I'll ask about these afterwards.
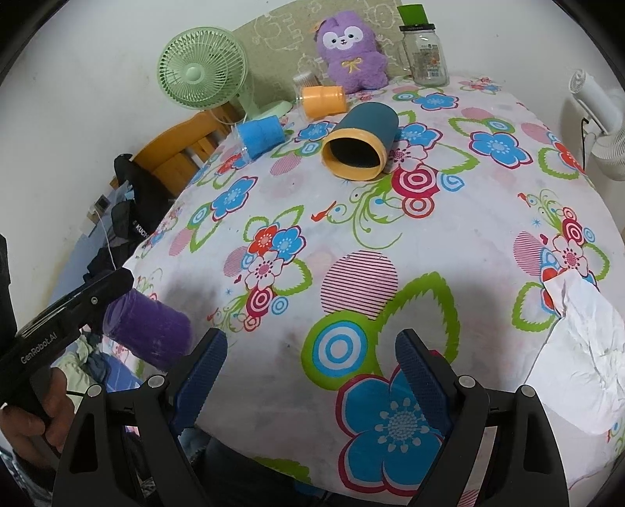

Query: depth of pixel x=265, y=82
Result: around 20.6 in
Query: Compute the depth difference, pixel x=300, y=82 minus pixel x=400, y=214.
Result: around 10.9 in
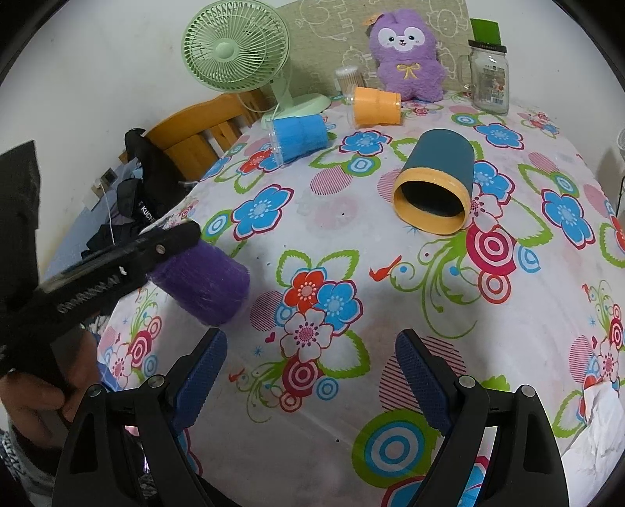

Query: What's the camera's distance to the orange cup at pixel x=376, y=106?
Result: around 11.3 in
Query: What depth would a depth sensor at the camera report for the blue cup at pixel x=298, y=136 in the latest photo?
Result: around 11.6 in
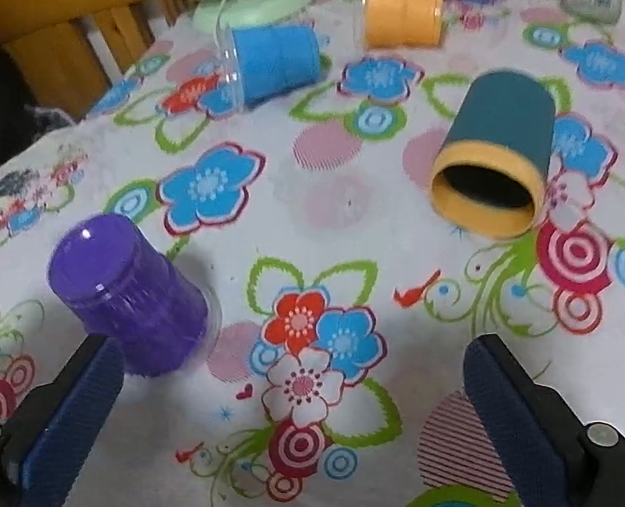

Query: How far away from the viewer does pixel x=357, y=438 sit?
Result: around 8.0 in
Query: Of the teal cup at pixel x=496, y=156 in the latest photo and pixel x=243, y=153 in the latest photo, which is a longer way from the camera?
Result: pixel x=243, y=153 in the latest photo
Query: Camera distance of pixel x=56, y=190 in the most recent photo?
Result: around 14.9 in
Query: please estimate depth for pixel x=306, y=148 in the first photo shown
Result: around 13.0 in
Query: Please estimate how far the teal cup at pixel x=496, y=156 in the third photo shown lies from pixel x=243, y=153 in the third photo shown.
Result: around 7.9 in
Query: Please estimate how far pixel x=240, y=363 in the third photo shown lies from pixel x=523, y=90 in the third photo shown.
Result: around 9.3 in
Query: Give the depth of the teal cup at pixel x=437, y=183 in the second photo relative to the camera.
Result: around 5.8 in
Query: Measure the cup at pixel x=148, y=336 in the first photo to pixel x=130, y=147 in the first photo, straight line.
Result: around 43.9 in
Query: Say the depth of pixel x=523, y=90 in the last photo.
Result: around 9.9 in
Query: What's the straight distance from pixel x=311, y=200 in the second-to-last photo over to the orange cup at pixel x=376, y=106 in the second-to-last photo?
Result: around 7.4 in
